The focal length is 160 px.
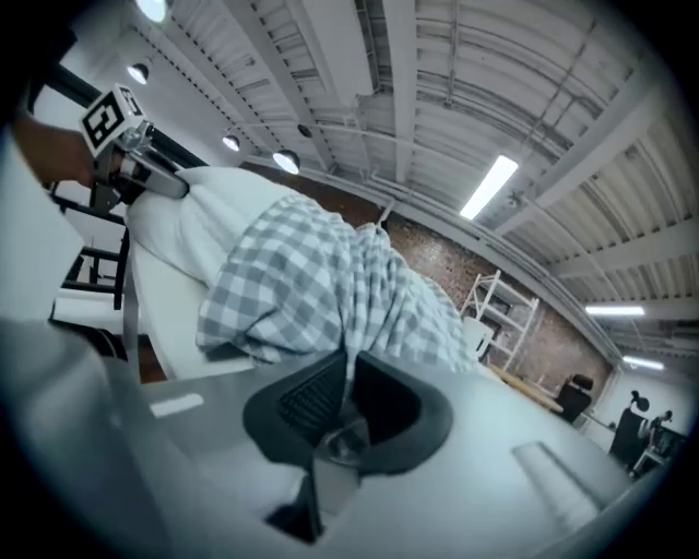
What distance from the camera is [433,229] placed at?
9.681 ft

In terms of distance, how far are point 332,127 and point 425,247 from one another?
260.0 cm

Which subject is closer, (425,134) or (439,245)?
(425,134)

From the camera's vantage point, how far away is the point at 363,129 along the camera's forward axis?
2023mm

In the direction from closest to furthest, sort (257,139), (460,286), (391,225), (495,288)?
(495,288) → (460,286) → (391,225) → (257,139)

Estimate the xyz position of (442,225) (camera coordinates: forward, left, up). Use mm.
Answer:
(2883, -1746, 897)

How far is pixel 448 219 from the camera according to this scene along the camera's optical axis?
9.367 ft

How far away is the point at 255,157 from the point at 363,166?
4045mm

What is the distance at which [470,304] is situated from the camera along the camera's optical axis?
2.512m

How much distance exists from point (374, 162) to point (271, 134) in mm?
3179

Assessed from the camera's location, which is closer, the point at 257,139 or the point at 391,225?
the point at 391,225

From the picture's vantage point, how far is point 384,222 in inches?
37.08

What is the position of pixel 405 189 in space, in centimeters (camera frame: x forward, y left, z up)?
(264.1, -93.8, 144.9)

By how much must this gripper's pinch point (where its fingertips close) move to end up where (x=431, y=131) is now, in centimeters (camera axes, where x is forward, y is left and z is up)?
(154.2, -105.6, 190.3)

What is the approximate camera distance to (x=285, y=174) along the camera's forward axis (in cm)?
411.0

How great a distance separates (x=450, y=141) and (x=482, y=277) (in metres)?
2.196

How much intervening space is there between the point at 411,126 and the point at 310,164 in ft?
10.144

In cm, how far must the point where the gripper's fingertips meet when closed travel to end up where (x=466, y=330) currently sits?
96.6

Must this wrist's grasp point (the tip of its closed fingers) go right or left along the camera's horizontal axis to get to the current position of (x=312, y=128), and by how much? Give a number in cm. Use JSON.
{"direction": "left", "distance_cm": 74.3}

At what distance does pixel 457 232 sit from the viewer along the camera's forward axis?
280.2cm

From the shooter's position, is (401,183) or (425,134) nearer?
(425,134)

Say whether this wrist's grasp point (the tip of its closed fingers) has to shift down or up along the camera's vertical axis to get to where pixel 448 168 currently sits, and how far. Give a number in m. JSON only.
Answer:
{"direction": "up", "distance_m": 1.640}

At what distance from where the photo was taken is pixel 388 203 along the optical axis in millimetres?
3164

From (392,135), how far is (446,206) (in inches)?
56.29

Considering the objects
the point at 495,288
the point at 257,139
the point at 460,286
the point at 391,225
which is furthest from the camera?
the point at 257,139

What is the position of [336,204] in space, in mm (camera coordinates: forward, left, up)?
(3531, 342, 1509)

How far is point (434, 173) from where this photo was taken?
2.340 m
